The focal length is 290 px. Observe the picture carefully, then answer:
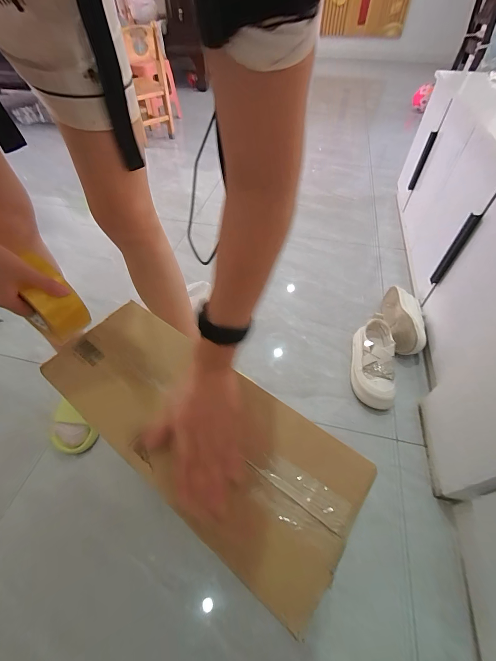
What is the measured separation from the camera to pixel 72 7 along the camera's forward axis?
0.323 meters

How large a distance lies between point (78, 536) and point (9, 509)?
17.1 centimetres

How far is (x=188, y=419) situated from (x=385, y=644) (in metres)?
0.556

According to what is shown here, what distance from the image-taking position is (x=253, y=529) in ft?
0.920

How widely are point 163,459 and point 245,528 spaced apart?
0.359ft

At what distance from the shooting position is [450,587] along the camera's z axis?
0.538 m

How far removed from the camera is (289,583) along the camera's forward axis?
25.4 centimetres

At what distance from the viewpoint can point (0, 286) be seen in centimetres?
40.1

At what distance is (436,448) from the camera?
66.0 cm

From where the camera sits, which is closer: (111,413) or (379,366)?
(111,413)

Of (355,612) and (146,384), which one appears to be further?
(355,612)

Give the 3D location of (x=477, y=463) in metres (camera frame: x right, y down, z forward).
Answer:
(0.438, 0.254, 0.560)

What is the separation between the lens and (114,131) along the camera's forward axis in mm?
409

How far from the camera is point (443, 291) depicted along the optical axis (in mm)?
772

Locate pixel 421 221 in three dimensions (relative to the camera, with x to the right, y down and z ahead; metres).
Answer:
(0.612, -0.383, 1.034)

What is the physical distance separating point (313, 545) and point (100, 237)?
1.889 metres

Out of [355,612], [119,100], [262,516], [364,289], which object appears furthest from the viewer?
[364,289]

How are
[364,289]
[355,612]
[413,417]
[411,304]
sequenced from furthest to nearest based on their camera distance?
1. [364,289]
2. [411,304]
3. [413,417]
4. [355,612]

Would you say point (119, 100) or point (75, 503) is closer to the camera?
point (119, 100)

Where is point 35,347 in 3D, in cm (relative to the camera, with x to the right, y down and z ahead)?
(-71.1, 5.9, 98.2)

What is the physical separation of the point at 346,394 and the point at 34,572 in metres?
0.758

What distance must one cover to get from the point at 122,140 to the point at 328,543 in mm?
554

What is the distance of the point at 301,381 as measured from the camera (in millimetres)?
816
